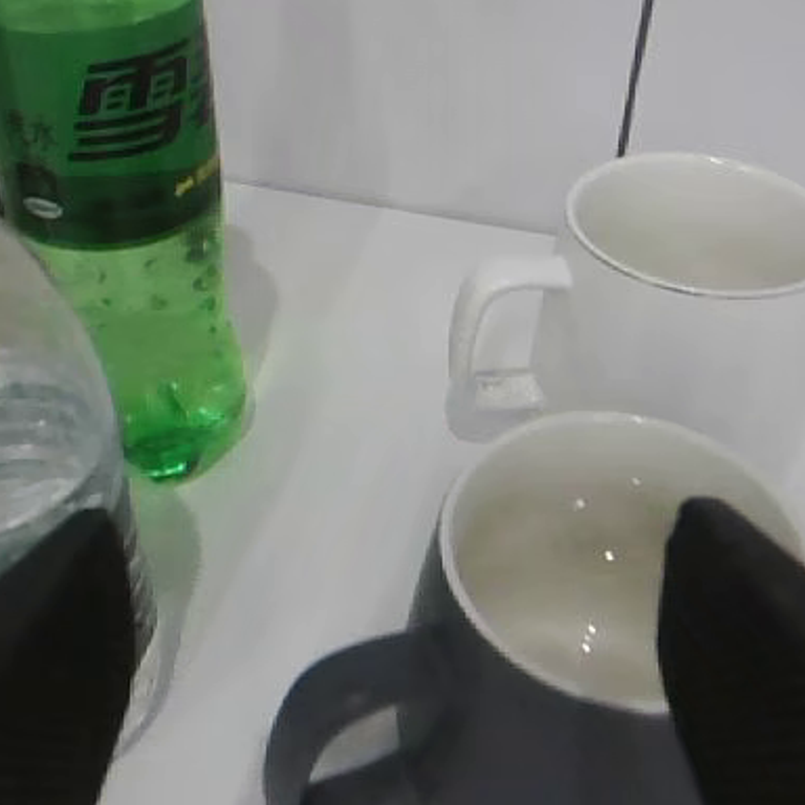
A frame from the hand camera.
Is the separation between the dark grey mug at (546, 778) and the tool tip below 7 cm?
No
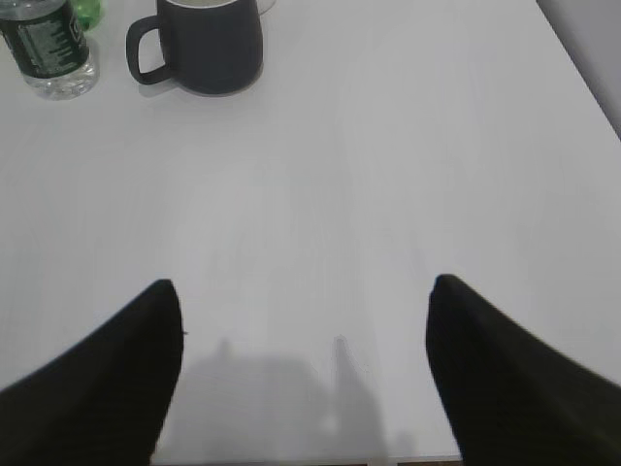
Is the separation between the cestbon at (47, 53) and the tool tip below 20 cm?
No
